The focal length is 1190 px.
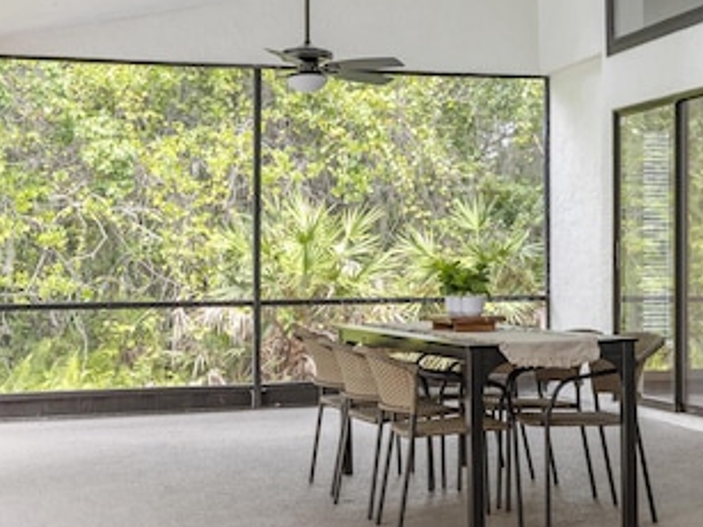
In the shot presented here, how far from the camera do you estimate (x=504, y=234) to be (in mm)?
10474

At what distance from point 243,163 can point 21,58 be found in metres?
2.02

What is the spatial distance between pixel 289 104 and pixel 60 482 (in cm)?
504

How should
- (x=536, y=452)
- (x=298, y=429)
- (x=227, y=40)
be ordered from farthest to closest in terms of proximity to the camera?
1. (x=227, y=40)
2. (x=298, y=429)
3. (x=536, y=452)

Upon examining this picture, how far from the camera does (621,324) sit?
341 inches

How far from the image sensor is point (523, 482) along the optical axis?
18.8ft

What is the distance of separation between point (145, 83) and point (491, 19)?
287cm

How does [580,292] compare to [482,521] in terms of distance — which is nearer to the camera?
[482,521]

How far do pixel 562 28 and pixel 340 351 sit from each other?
508 centimetres

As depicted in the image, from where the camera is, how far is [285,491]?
567 centimetres

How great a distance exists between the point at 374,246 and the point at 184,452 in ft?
11.5

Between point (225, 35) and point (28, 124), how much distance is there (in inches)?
70.7

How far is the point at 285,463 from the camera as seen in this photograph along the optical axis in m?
6.46

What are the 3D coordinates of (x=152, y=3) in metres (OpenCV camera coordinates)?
(-1.40, -1.84, 8.67)

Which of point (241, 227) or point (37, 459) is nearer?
point (37, 459)

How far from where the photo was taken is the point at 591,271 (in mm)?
9204

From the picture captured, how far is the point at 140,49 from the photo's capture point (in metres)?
9.06

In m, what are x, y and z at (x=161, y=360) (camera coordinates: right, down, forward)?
(-1.48, 0.77, 9.59)

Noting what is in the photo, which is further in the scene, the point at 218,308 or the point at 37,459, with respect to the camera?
the point at 218,308

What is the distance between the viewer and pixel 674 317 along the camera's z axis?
7.99m

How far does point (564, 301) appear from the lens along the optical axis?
9709 mm

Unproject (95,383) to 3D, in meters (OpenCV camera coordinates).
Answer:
(-1.98, 0.94, 9.56)

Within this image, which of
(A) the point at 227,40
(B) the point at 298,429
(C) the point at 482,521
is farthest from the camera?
(A) the point at 227,40
